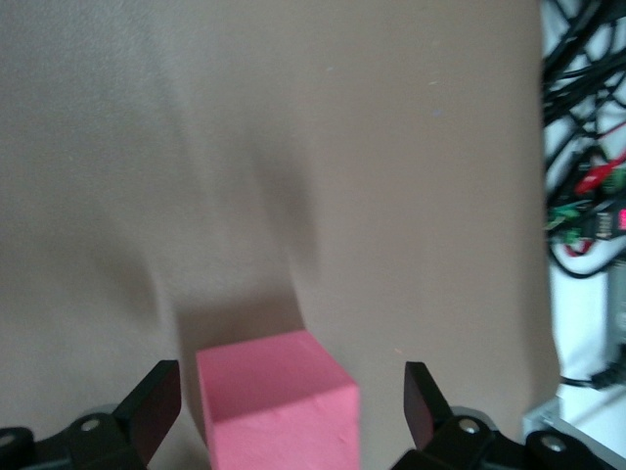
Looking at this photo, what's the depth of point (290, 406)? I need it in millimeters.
Approximately 146 mm

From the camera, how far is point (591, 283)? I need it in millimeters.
Approximately 307 mm

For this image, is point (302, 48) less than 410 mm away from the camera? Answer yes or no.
Yes

